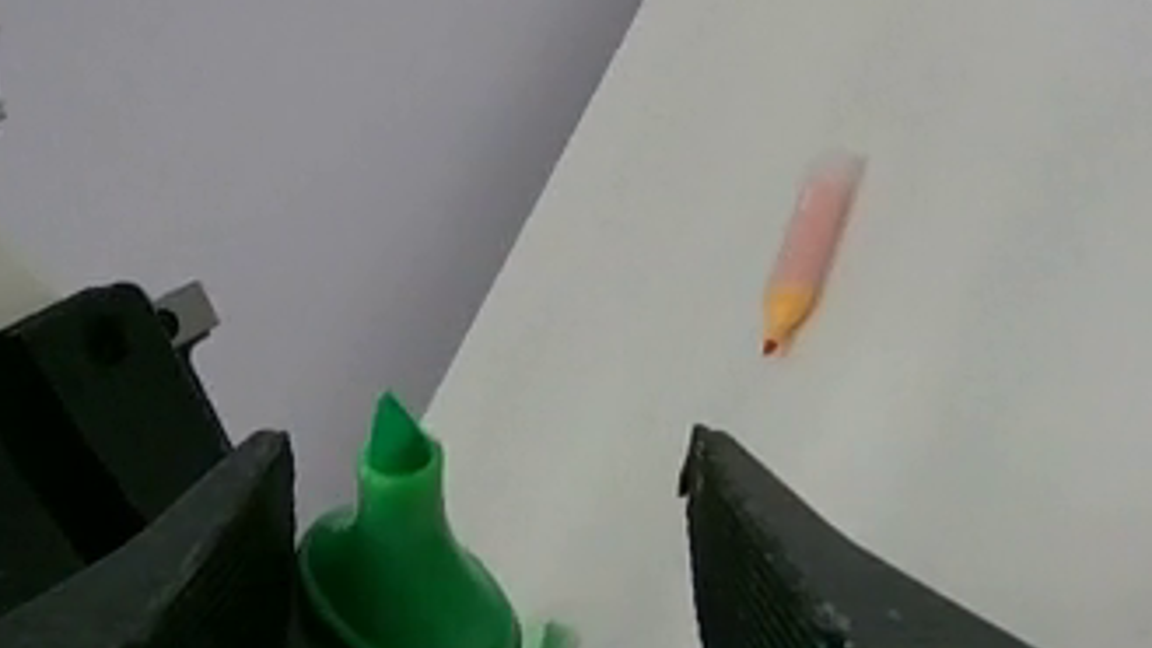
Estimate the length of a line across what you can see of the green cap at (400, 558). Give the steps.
True span ≈ 1.6 cm
Opposite edges: (309, 600), (452, 535)
Span in pixels = √((452 − 309)² + (600 − 535)²) = 157 px
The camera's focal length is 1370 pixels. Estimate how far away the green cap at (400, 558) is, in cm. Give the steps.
Depth = focal length × true span / span in pixels = 1370 × 1.6 / 157 = 14.0 cm
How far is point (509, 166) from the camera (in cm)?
92.3
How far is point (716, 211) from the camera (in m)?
0.691
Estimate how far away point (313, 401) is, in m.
0.852
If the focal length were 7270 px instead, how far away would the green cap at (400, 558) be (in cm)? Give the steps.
Depth = focal length × true span / span in pixels = 7270 × 1.6 / 157 = 74.1 cm
